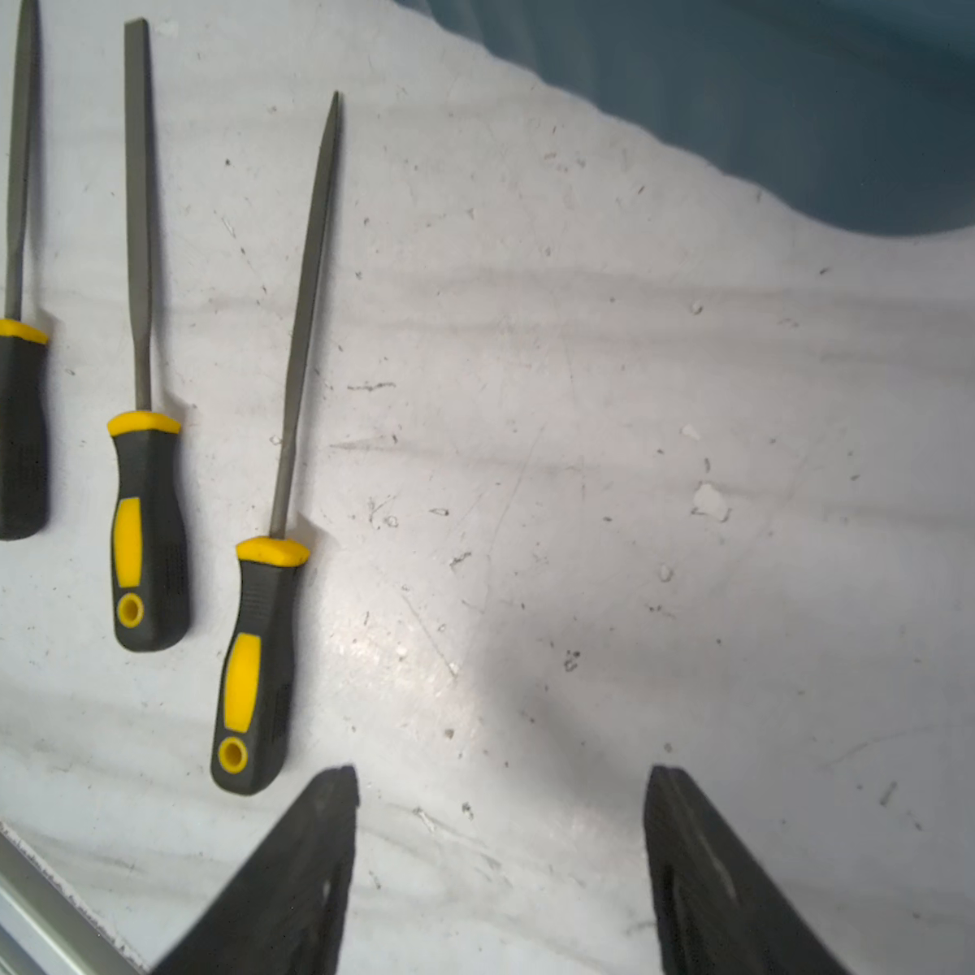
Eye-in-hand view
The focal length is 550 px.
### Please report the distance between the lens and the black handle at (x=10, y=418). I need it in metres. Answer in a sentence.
The range from the camera to the black handle at (x=10, y=418) is 0.16 meters.

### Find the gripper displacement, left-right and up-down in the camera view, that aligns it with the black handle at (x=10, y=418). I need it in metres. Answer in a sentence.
Depth aside, aligning with the black handle at (x=10, y=418) needs a move of 0.15 meters left and 0.03 meters up.

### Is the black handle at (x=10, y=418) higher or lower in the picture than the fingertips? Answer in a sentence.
In the picture, the black handle at (x=10, y=418) appears higher than the fingertips.

